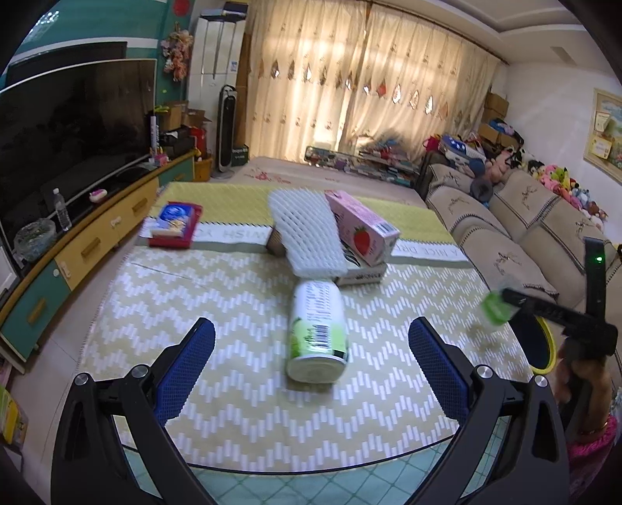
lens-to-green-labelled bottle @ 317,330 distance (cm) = 18.9
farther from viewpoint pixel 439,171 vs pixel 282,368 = pixel 439,171
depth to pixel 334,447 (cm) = 15.4
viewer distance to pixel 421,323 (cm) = 9.6
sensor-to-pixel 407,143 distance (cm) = 243.8
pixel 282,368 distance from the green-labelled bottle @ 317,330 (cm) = 5.9
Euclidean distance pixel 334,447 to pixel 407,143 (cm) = 296.6
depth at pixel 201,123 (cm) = 184.2
